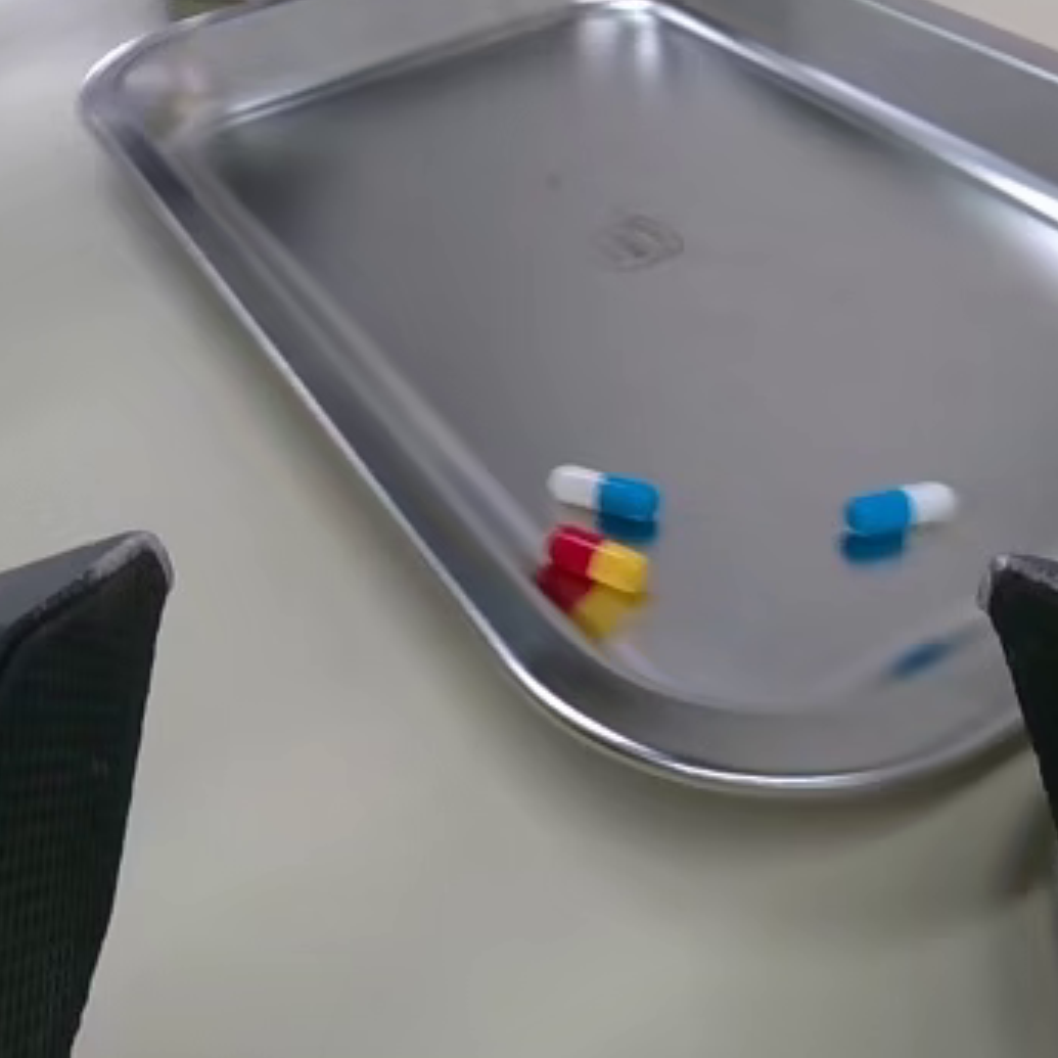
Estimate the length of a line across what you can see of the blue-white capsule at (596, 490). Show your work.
Actual span ≈ 2.1 cm
Edges: (551, 480), (658, 506)
Span in the image = √((658 - 551)² + (506 - 480)²) = 110 px
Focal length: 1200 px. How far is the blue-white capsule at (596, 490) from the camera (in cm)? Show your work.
Distance from the camera = focal length × actual span / span in the image = 1200 × 2.1 / 110 = 22.9 cm
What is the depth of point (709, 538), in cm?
21.8
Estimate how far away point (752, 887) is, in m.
0.170
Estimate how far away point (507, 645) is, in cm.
17.4
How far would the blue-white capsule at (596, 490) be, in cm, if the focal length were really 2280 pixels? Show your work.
Distance from the camera = focal length × actual span / span in the image = 2280 × 2.1 / 110 = 43.5 cm
